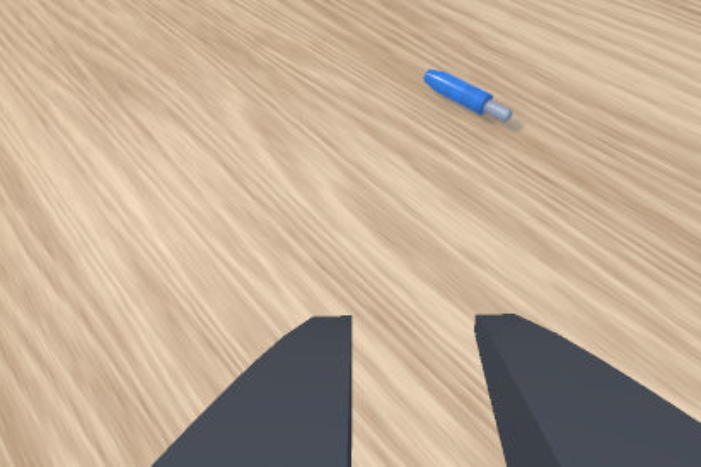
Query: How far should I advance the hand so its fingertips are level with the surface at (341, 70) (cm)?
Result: approx. 15.5 centimeters
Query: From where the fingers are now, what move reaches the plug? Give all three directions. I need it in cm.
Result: right 3.3 centimeters, up 2.1 centimeters and forward 11.9 centimeters
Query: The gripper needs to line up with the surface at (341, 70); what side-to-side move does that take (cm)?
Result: left 1.8 centimeters
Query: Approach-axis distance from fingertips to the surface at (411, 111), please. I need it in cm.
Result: approx. 12.8 centimeters
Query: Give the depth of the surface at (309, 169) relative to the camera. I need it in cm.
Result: approx. 21.2 centimeters
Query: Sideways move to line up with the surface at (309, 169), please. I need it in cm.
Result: left 3.1 centimeters
